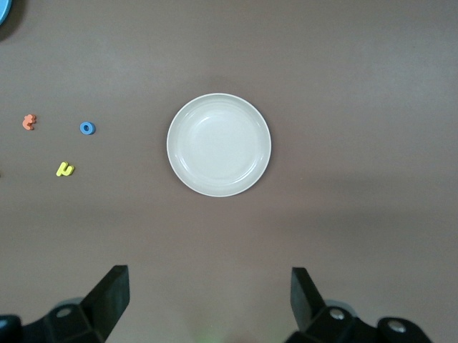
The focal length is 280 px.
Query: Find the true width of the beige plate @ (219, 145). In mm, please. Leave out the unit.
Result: 201
